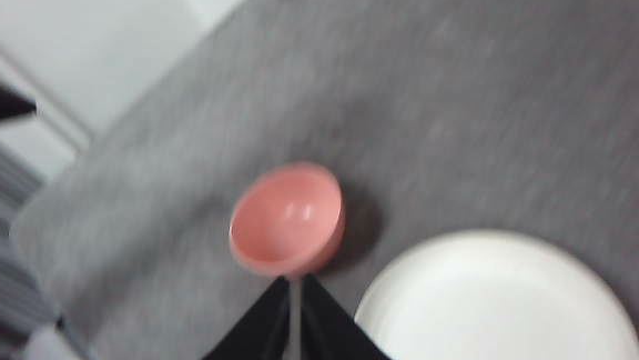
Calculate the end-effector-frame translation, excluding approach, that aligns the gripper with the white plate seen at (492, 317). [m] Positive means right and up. 0.159, -0.181
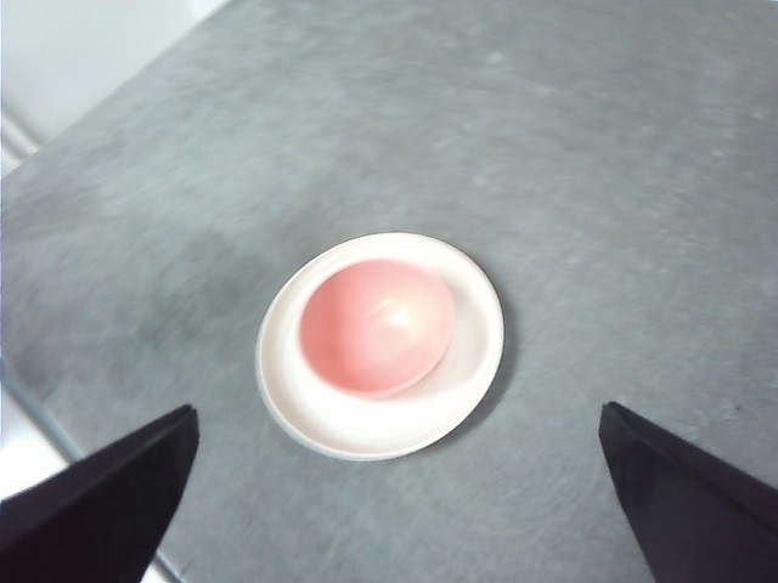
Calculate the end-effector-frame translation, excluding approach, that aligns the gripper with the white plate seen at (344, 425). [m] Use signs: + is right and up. -0.042, -0.178
